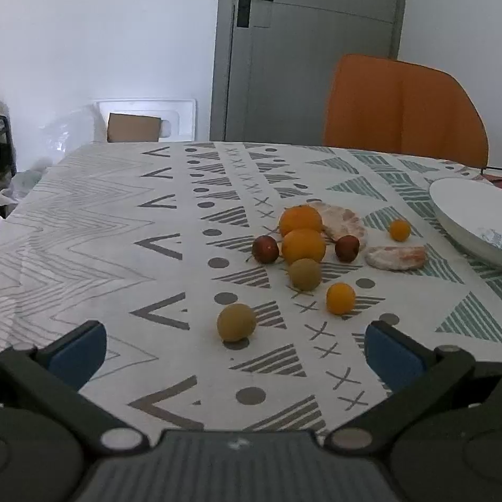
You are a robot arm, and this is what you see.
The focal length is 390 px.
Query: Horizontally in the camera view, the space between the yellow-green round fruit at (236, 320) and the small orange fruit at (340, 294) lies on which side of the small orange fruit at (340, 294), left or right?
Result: left
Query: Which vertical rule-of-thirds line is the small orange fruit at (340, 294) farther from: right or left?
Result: left
